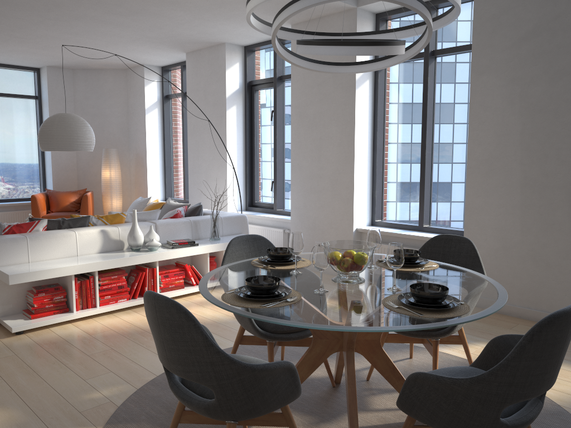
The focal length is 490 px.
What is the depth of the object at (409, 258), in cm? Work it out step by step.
Edge pixels: (394, 251), (428, 261)
True size ≈ 20.8 cm
Size in the image = √((428 − 394)² + (261 − 251)²) = 35 px
Depth = focal length × true size / size in the image = 490 × 20.8 / 35 = 291.2 cm
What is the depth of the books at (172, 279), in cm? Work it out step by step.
Edge pixels: (159, 279), (184, 275)
True size ≈ 26.0 cm
Size in the image = √((184 − 159)² + (279 − 275)²) = 25 px
Depth = focal length × true size / size in the image = 490 × 26.0 / 25 = 509.6 cm
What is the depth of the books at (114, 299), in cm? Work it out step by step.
Edge pixels: (99, 301), (129, 295)
True size ≈ 28.3 cm
Size in the image = √((129 − 99)² + (301 − 295)²) = 31 px
Depth = focal length × true size / size in the image = 490 × 28.3 / 31 = 447.3 cm
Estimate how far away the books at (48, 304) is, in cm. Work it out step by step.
Edge pixels: (27, 304), (66, 301)
True size ≈ 33.1 cm
Size in the image = √((66 − 27)² + (304 − 301)²) = 39 px
Depth = focal length × true size / size in the image = 490 × 33.1 / 39 = 415.9 cm
